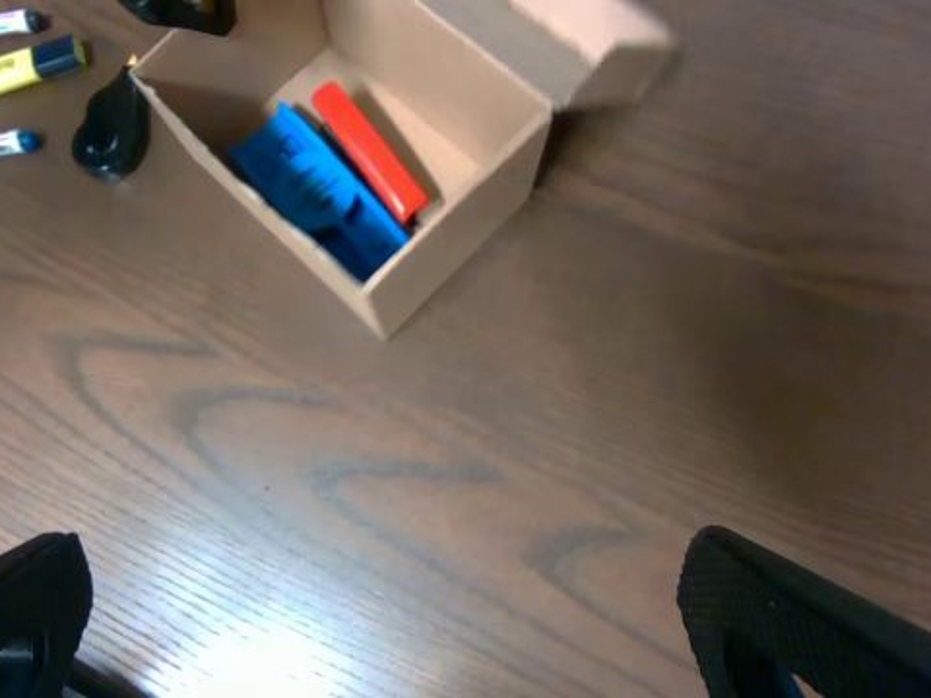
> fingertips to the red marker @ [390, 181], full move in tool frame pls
0.5 cm right, then 0.3 cm up, then 32.4 cm forward
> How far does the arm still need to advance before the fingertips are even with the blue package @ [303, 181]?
~34.0 cm
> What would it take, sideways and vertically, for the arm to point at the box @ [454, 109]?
4.5 cm right, then 4.3 cm up
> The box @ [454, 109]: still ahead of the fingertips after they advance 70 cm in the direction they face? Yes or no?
no
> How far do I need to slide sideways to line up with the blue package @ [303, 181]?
5.1 cm left
